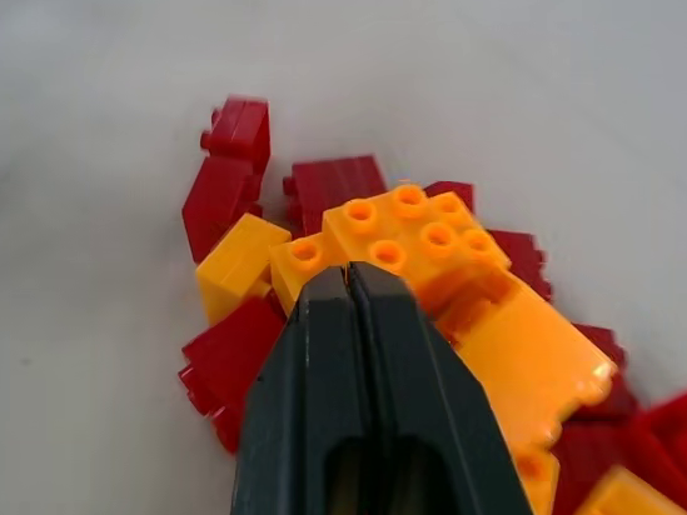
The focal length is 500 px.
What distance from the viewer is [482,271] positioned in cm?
12.1

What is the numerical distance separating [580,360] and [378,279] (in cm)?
5.9

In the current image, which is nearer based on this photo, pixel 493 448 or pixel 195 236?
pixel 493 448

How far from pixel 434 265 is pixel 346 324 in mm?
52

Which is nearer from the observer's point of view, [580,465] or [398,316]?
[398,316]

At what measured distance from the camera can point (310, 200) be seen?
167mm

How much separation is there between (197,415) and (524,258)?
0.11m

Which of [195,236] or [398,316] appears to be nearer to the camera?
[398,316]

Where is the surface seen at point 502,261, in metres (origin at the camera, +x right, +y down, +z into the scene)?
(0.039, 0.001, 0.123)

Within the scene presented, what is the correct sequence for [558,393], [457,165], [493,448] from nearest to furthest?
1. [493,448]
2. [558,393]
3. [457,165]

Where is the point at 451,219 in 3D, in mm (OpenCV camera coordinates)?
(27, -10, 126)

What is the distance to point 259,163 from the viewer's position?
0.598 feet

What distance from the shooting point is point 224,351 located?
123 mm

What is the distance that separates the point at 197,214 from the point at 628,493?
0.434ft

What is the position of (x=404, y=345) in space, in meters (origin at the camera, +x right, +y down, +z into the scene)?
(0.008, 0.012, 0.067)

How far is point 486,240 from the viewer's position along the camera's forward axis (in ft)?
0.41

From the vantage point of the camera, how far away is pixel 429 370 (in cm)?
6.4

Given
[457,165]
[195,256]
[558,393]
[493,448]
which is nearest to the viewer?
[493,448]

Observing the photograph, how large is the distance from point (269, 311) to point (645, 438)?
9.8 centimetres

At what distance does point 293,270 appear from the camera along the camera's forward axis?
0.389 ft

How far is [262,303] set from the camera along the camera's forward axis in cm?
12.8

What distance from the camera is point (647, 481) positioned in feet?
0.39
